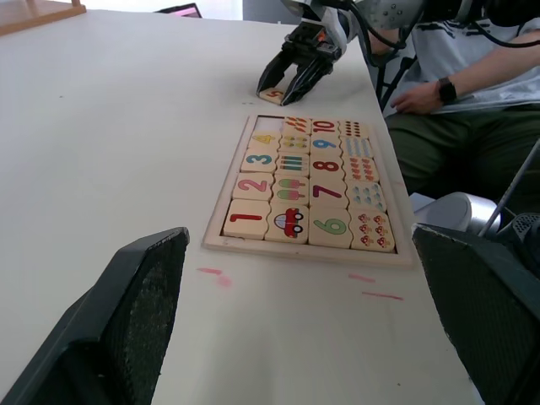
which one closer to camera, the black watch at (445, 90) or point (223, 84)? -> point (223, 84)
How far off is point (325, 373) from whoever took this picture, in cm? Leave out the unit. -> 15.5
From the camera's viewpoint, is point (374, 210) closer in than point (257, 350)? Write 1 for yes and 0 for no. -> 0
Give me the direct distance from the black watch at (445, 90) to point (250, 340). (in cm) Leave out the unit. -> 92.5
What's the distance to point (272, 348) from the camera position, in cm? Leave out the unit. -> 16.3
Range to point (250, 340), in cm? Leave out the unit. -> 16.6
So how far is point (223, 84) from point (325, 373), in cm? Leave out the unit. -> 36.9
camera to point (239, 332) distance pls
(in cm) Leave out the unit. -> 16.8
